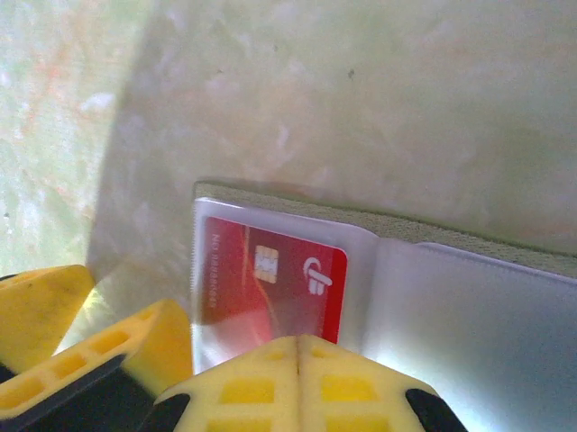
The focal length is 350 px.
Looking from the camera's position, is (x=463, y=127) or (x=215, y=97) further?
(x=215, y=97)

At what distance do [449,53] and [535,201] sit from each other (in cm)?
4.1

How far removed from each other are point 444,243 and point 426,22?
56mm

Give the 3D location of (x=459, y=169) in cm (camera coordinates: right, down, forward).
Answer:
(4.2, -1.2, 8.8)

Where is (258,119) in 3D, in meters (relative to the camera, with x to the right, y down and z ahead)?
(-0.011, -0.033, 0.119)

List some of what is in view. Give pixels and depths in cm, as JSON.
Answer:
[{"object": "red card", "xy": [271, 279], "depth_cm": 12.0}, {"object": "card holder", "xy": [379, 223], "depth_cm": 10.1}, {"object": "counter", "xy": [361, 89], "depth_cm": 9.9}]

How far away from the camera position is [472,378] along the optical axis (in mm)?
91

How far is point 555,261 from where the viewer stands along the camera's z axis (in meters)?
0.079

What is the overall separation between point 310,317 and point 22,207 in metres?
0.226

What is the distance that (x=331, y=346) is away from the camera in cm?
8.3

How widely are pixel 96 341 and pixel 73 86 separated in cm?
13.9

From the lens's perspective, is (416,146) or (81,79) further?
(81,79)

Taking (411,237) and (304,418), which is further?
(411,237)

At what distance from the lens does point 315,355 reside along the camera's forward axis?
7.9 cm

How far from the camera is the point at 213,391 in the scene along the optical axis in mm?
65

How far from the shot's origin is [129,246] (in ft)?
0.558

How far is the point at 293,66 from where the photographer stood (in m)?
0.109

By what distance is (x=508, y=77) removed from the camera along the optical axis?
0.261 ft
